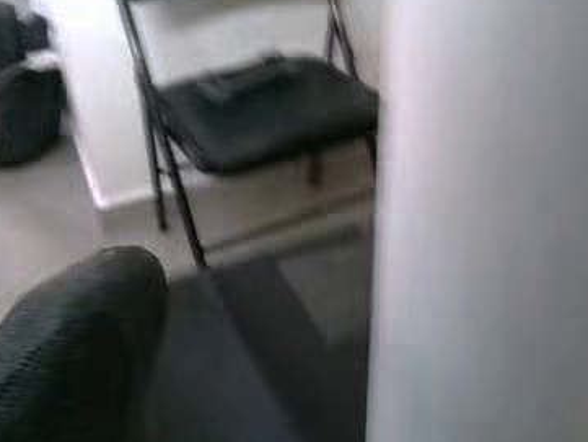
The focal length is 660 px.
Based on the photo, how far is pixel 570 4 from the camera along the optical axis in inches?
1.96

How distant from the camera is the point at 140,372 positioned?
7.9 centimetres

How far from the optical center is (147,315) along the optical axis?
0.083m

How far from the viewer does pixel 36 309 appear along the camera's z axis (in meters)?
0.075

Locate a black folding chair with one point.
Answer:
(238, 72)

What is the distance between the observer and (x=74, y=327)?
72 mm

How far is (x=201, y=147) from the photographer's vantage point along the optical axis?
3.034 feet

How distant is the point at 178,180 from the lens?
1011 mm

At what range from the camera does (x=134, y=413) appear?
77 millimetres
